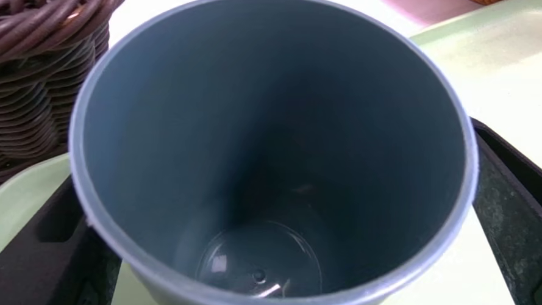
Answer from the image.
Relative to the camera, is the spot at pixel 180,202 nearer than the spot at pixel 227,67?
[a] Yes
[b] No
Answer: b
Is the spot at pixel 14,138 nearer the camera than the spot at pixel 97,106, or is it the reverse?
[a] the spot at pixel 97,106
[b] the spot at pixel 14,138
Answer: a
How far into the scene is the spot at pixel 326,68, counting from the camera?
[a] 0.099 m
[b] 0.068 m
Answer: a
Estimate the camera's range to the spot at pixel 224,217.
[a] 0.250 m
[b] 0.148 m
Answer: b
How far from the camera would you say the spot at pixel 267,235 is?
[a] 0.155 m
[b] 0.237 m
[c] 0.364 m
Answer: a
